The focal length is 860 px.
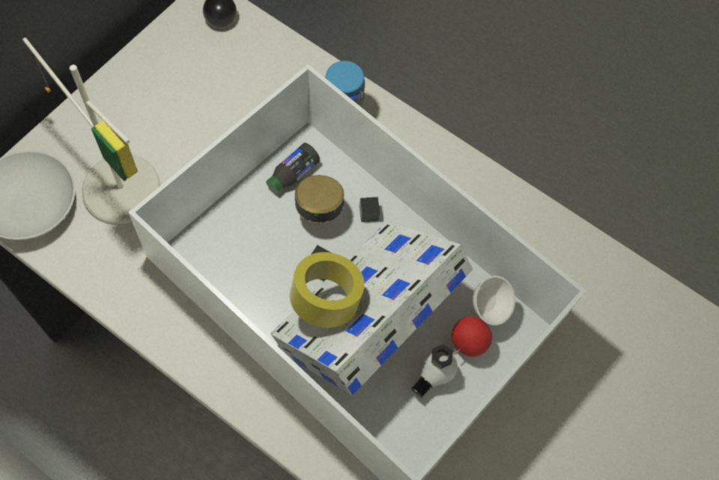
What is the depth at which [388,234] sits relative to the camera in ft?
4.80

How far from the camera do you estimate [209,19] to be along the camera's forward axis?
5.461 ft

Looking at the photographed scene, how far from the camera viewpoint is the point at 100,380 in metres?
2.22

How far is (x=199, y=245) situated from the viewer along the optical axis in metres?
1.50

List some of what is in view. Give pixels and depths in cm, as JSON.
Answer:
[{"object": "bowl", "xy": [493, 300], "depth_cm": 145.0}, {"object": "can", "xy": [319, 199], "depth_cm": 146.2}]

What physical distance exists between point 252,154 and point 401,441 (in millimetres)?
561

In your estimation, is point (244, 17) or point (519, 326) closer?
point (519, 326)

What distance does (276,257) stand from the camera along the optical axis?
150.0cm

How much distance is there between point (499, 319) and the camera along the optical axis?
4.703 ft

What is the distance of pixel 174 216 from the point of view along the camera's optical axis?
1.45m

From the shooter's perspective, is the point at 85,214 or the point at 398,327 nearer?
the point at 398,327

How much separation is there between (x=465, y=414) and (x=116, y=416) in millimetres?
1123

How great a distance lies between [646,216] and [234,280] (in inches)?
58.77

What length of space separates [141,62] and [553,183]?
4.415 ft

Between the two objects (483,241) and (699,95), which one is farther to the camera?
(699,95)

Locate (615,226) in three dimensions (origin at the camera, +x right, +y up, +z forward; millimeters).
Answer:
(745, 38, 2498)

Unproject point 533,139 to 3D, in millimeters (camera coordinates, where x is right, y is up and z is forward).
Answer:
(530, 307, 2609)

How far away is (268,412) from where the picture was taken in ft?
4.55
